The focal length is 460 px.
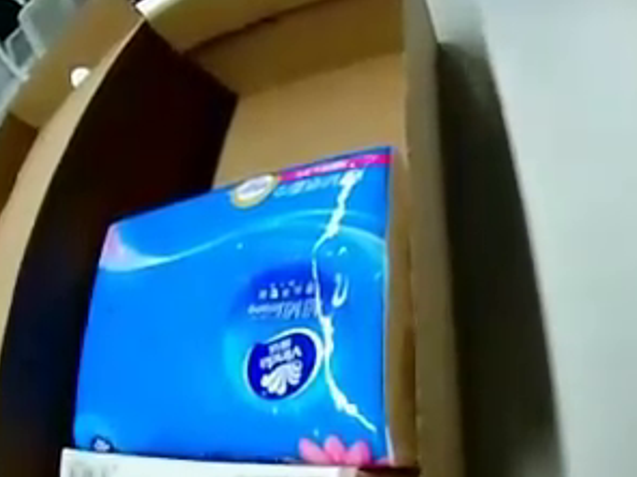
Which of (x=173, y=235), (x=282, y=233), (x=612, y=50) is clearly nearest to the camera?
(x=282, y=233)

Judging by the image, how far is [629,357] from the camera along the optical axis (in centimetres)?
12.7

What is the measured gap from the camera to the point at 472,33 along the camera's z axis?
0.816ft

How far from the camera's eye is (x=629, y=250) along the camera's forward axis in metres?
0.146

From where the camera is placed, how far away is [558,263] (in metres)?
0.157

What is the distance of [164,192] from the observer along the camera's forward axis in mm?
237

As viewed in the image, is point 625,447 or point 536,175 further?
point 536,175

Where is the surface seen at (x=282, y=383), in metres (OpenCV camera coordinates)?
(-0.010, 0.037, 0.113)

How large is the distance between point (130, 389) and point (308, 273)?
7.4 cm

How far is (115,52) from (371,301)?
223mm

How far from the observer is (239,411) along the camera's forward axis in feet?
0.378

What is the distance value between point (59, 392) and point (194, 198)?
93 millimetres

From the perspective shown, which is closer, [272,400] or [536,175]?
[272,400]

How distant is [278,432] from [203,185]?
7.28 inches

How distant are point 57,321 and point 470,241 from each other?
174 millimetres

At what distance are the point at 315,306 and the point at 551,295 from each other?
0.303 ft

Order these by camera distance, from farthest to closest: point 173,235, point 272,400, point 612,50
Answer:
point 612,50
point 173,235
point 272,400

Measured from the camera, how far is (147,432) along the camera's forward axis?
0.420 feet

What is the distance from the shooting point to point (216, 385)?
12.2 cm

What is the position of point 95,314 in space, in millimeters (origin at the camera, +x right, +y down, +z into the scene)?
(-91, 24, 167)

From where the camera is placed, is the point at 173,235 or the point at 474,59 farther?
the point at 474,59

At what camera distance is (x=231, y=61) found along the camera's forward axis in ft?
0.888

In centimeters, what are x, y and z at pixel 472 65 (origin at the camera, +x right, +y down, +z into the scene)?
(7.8, -10.0, 23.3)
